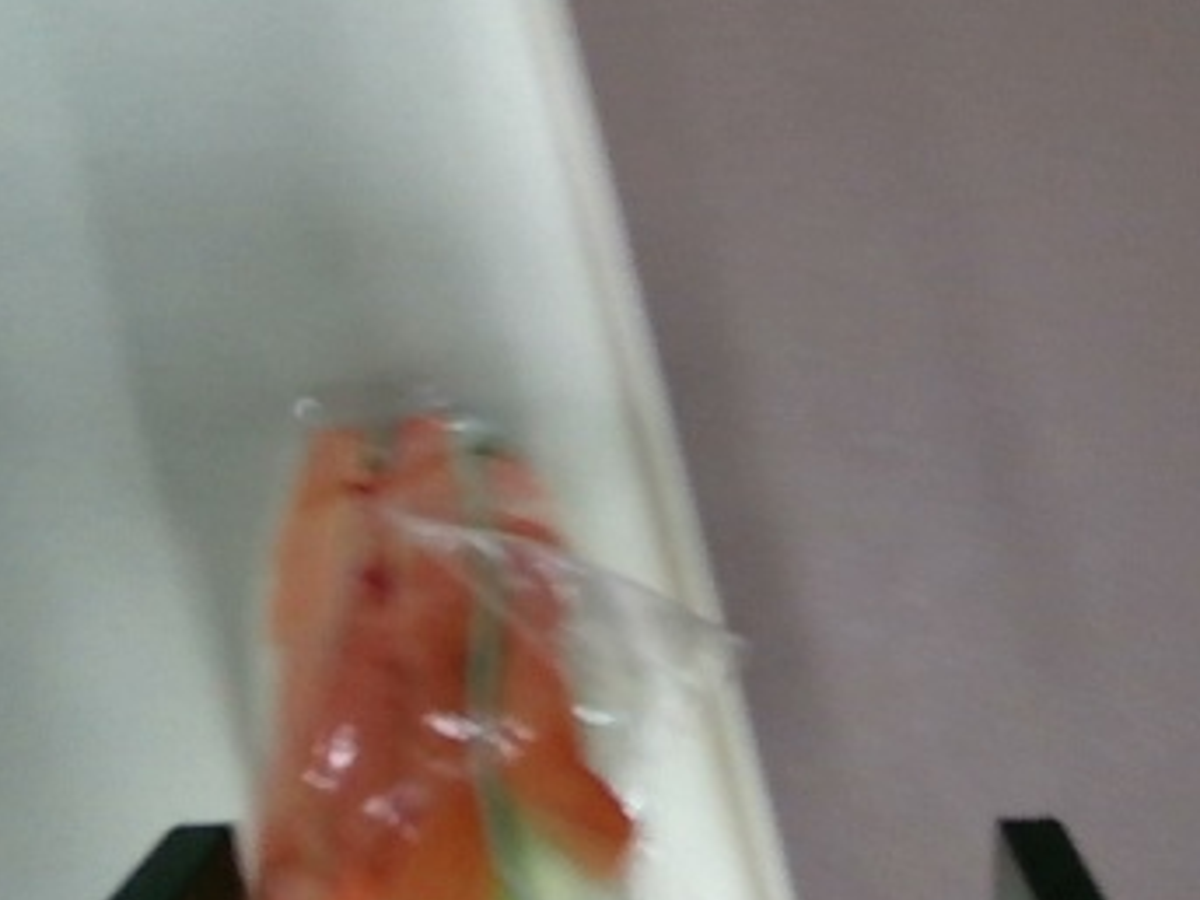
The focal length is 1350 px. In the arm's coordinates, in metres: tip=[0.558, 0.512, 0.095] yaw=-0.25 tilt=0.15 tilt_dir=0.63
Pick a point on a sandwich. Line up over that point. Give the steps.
Sandwich: at (442, 796)
Spot straight below the gripper: (626, 782)
Error right in the image: about -0.023 m
Error up in the image: about 0.001 m
Image right, in the arm's axes = (cos(yaw), sin(yaw)) = (cos(-0.25), sin(-0.25)) = (0.969, -0.247)
Image up, in the arm's axes = (-sin(yaw), cos(yaw)) = (0.247, 0.969)
Move = error right * image right + error up * image up = -0.023 * (0.969, -0.247) + 0.001 * (0.247, 0.969) = (-0.022, 0.007) m
Goal = tip + move = (0.558, 0.512) + (-0.022, 0.007) = (0.536, 0.519) m
Length of the move = sqrt((-0.022)^2 + 0.007^2) = 0.023 m
Lined up to begin with (within 0.02 m)? 0.023 >= 0.02, so no
